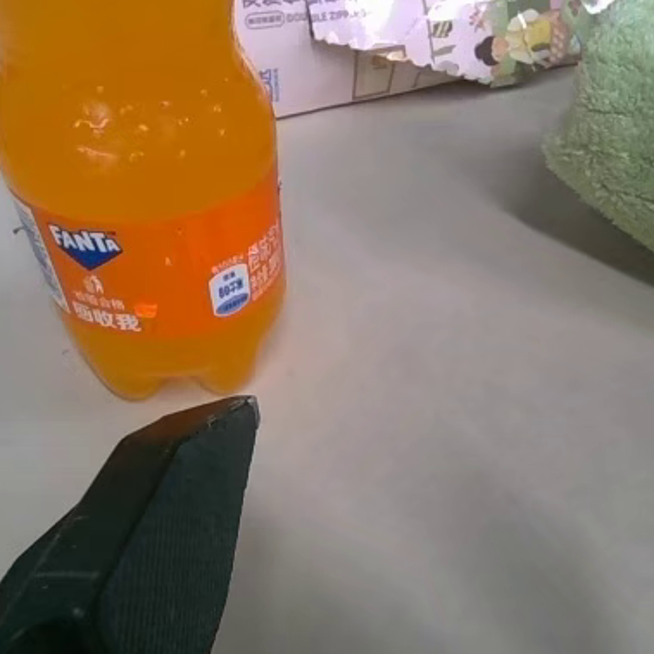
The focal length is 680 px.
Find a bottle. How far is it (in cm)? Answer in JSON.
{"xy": [147, 187], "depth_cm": 12.3}
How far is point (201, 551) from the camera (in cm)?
7.8
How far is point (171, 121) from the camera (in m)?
0.119
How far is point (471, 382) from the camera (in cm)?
18.5
